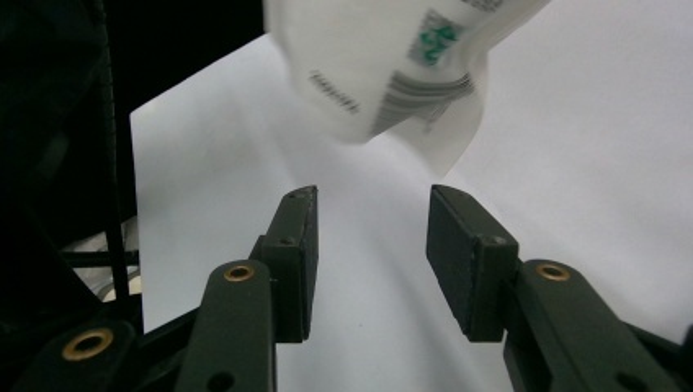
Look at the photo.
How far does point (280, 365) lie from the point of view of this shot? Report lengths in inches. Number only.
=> 5.6
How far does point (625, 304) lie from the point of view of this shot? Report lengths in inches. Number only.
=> 4.6
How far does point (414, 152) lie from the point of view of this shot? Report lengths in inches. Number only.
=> 7.6
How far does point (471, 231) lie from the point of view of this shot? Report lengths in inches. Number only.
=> 3.0
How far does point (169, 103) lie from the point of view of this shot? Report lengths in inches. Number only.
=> 13.6
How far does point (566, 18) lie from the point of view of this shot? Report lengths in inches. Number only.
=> 8.8
